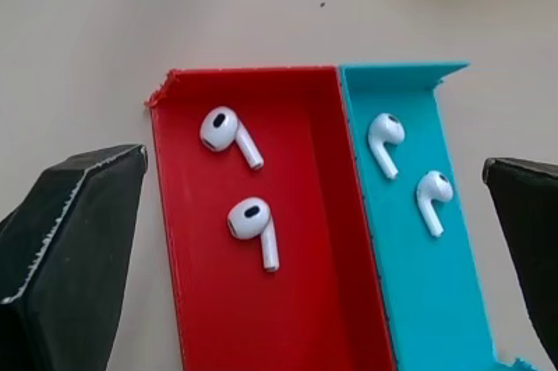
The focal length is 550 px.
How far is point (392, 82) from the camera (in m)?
0.259
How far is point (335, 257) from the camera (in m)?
0.234
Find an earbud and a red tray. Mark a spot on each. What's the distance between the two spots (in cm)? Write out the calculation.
Earbud: pixel (222, 129), depth: about 22.0 cm
Red tray: pixel (306, 322), depth: about 22.4 cm
Gap in the image plane: about 8.6 cm
Depth gap = 22.4 - 22.0 = 0.4 cm
Straight-line distance = sqrt(gap in the image plane^2 + depth gap^2) = sqrt(8.6^2 + 0.4^2) = 8.6 cm
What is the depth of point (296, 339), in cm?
22.0
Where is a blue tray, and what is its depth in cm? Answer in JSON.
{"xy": [412, 261], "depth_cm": 25.0}
